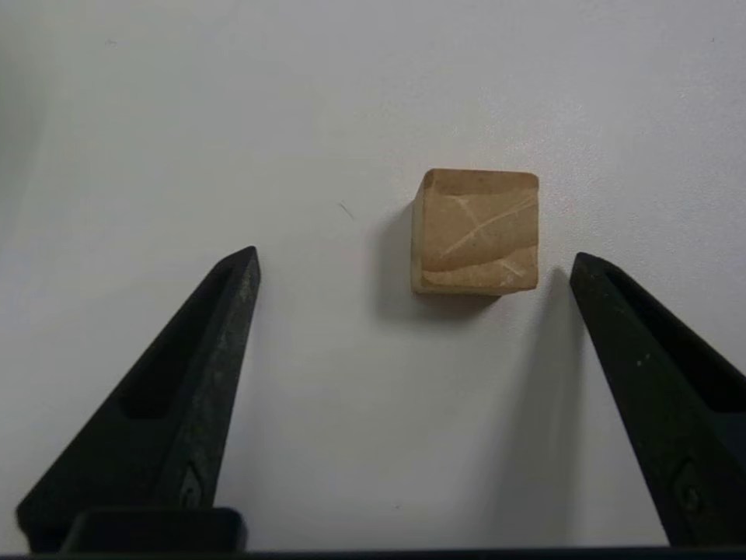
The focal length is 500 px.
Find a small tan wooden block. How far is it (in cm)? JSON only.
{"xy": [473, 251], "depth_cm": 10.7}
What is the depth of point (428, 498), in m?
0.129
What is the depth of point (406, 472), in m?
0.129
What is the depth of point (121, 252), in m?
0.131
